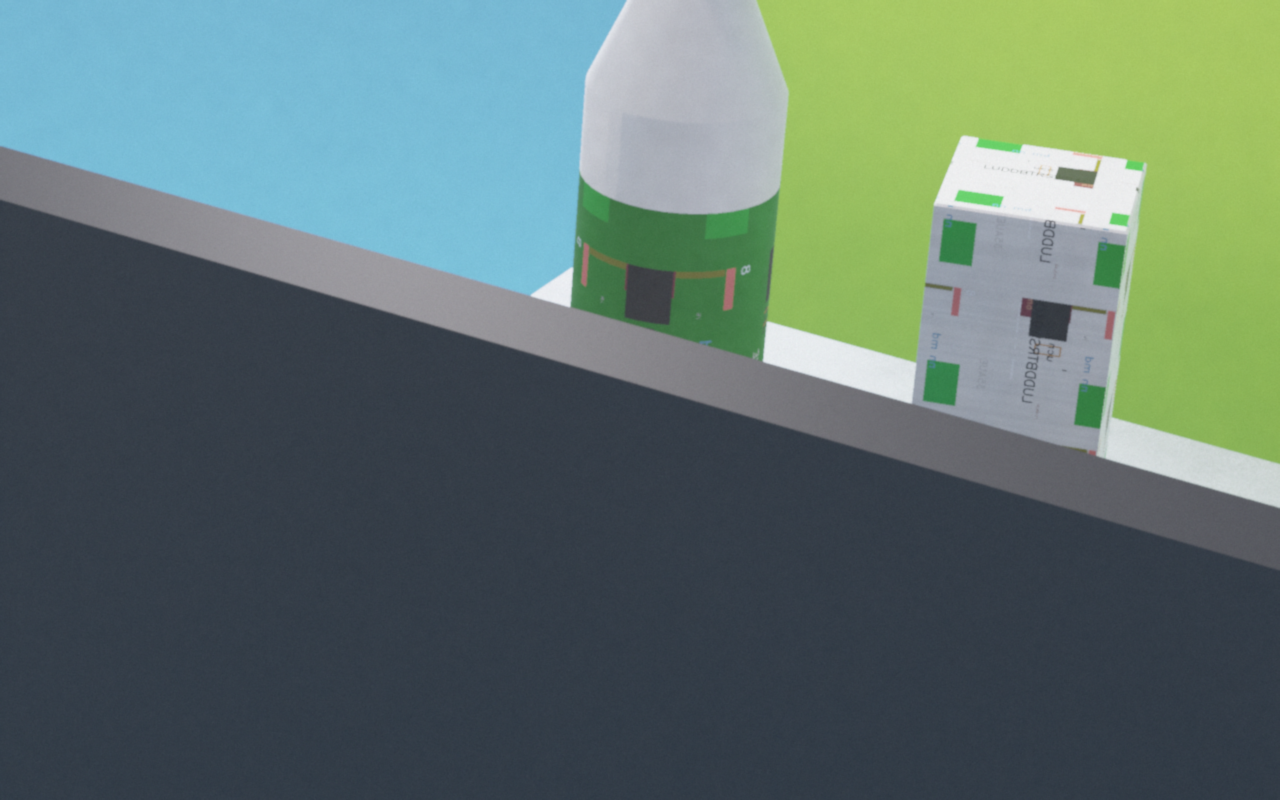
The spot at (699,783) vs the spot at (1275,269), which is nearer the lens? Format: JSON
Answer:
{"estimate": "spot at (699,783)"}
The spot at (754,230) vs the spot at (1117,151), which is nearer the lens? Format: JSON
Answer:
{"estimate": "spot at (754,230)"}
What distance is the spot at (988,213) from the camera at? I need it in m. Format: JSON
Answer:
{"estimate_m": 1.25}
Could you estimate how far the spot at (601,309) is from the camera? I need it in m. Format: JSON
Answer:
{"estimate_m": 1.40}
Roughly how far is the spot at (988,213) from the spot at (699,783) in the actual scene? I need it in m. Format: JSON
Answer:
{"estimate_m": 0.65}
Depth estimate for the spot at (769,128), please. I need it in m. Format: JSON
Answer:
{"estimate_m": 1.37}
